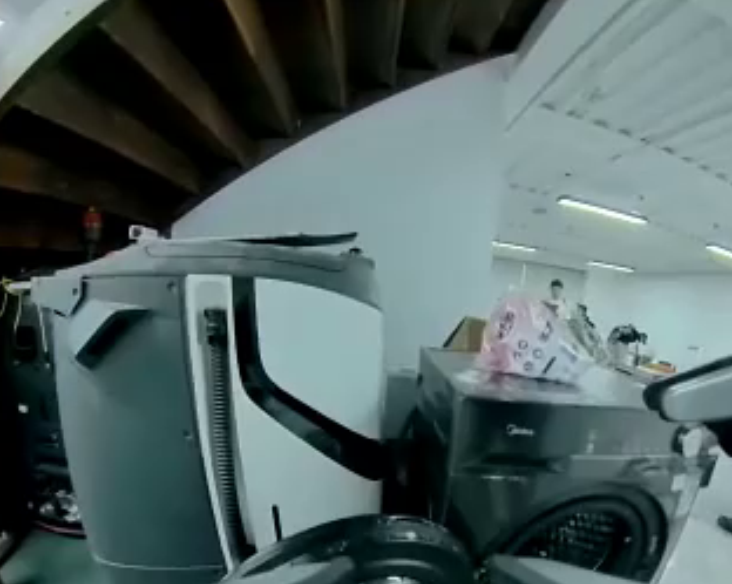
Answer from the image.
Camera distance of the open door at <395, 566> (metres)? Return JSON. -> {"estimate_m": 0.376}
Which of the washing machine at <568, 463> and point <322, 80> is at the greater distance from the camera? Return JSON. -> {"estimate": "point <322, 80>"}
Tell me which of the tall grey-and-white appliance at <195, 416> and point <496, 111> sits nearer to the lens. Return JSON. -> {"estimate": "tall grey-and-white appliance at <195, 416>"}
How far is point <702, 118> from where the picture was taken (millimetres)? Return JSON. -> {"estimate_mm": 1839}
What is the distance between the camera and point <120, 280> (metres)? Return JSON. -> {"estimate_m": 0.564}
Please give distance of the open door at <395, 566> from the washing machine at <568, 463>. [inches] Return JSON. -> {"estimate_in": 13.5}
